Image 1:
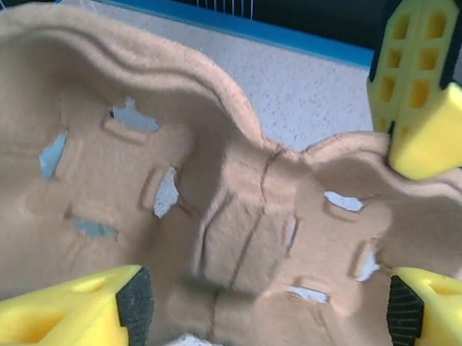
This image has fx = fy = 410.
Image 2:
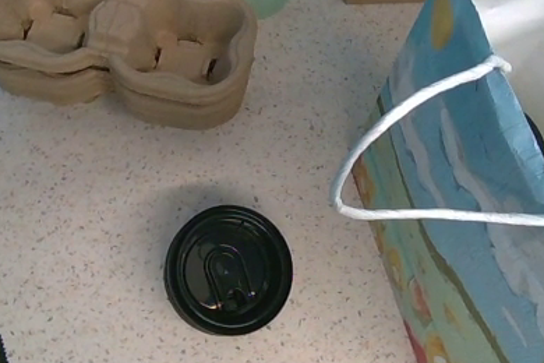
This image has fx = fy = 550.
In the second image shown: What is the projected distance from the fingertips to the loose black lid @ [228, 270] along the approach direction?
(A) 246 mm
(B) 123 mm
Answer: (A)
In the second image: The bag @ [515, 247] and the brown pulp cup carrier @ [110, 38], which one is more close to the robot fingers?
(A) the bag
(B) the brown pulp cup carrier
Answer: (A)
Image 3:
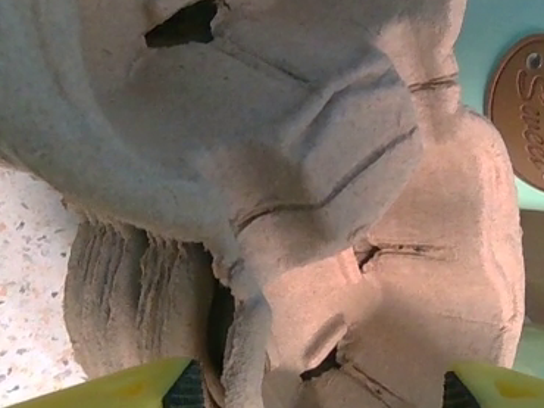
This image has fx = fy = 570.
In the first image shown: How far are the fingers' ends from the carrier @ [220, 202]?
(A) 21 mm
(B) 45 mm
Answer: (B)
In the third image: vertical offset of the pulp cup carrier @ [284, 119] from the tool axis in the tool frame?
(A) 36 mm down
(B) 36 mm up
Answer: (B)
